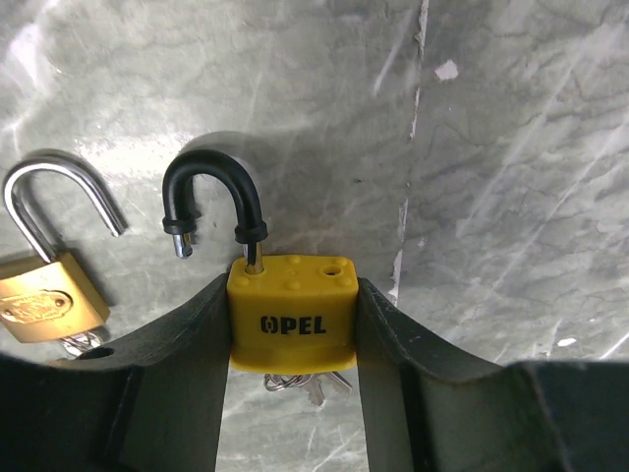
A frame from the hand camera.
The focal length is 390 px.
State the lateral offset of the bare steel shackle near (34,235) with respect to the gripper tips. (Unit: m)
Left by 0.093 m

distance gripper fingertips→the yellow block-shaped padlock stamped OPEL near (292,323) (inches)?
1.0 in

